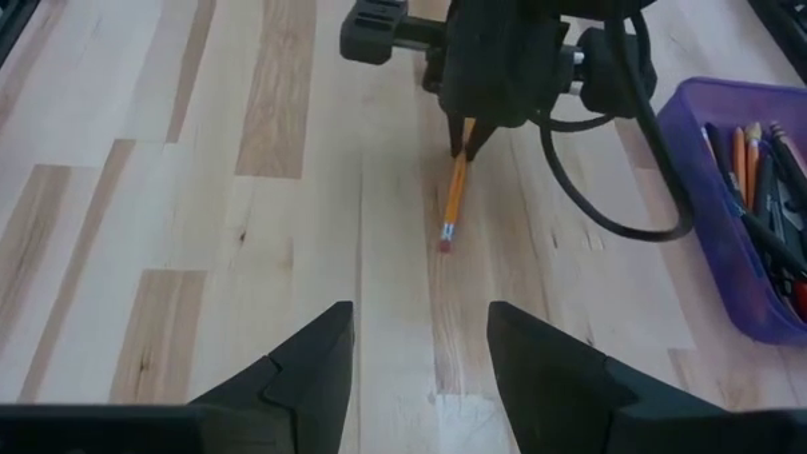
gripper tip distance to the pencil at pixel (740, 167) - 15 inches
